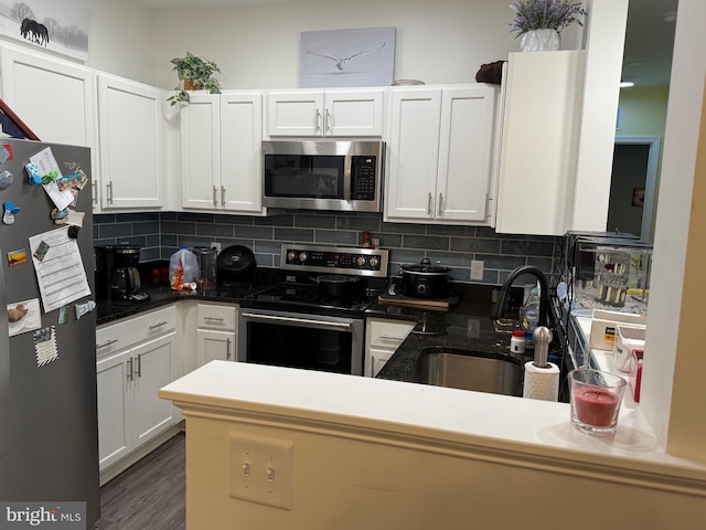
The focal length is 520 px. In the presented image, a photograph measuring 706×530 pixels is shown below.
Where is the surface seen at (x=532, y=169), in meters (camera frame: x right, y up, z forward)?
(0.91, 0.48, 2.64)

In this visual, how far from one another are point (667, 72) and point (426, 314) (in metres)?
3.55

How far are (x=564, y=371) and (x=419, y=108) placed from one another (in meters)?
1.72

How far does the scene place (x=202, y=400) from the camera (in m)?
0.88

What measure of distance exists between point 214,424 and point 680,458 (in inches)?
27.8

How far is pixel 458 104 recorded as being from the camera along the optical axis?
2840 millimetres

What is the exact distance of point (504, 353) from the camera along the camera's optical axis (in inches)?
80.5

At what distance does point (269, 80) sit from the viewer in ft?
11.3

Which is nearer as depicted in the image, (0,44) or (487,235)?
(0,44)

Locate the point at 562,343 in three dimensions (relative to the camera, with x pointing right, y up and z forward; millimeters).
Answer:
(774, -292, 1936)

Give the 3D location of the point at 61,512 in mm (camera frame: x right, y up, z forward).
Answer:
(-1176, -998, 2107)

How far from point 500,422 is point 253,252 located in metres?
2.99

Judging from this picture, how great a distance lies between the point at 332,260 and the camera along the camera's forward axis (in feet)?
11.3

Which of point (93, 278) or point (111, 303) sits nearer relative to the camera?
point (93, 278)

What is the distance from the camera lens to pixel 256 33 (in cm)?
345

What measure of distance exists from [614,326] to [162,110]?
2896mm

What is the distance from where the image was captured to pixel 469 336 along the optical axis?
2.35 meters

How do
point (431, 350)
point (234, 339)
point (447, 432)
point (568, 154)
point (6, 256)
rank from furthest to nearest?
point (234, 339) > point (568, 154) > point (431, 350) > point (6, 256) > point (447, 432)

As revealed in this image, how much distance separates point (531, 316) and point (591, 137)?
0.90 meters

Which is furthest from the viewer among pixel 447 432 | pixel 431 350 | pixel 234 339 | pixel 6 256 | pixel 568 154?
pixel 234 339

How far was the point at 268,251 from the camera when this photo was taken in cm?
363

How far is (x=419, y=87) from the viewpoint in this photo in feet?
9.45

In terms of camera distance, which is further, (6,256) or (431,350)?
(431,350)
